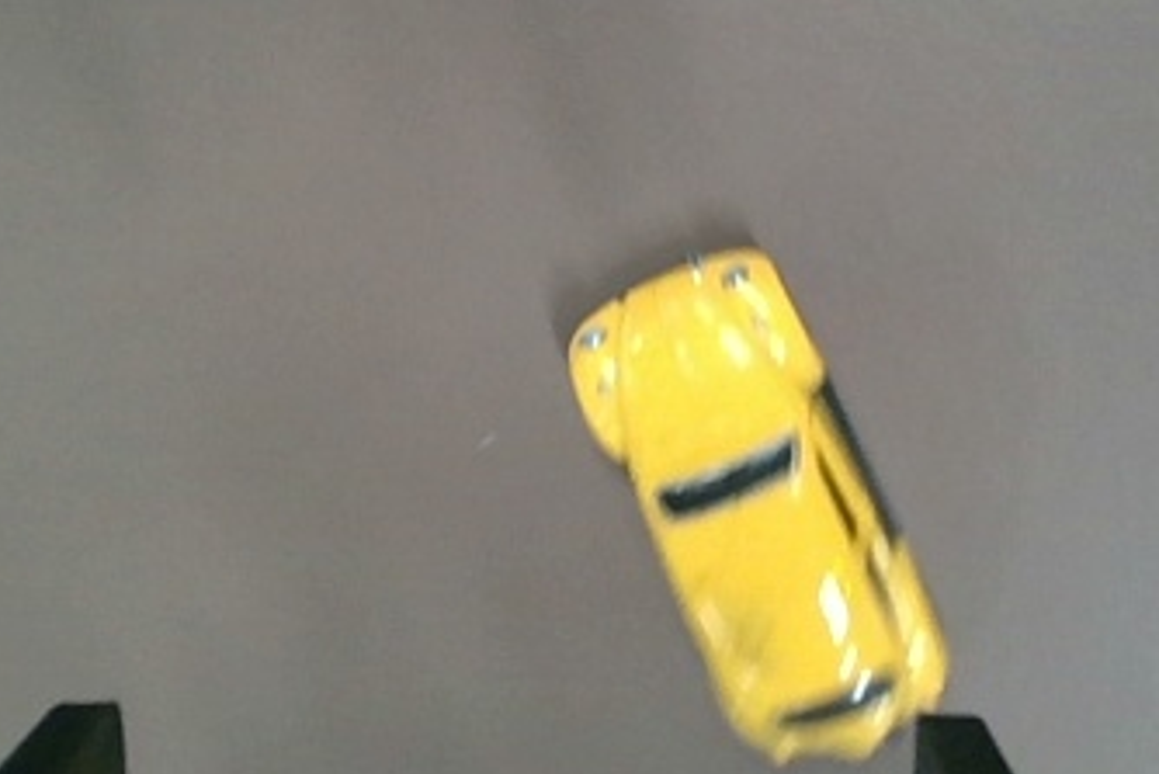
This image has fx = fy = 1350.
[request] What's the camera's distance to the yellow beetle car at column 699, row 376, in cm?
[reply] The camera is separated from the yellow beetle car at column 699, row 376 by 25.6 cm.
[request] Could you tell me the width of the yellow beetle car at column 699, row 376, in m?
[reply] Side to side, the width of the yellow beetle car at column 699, row 376 is about 0.045 m.
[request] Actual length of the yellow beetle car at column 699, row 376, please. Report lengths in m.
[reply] The length of the yellow beetle car at column 699, row 376 is about 0.102 m.
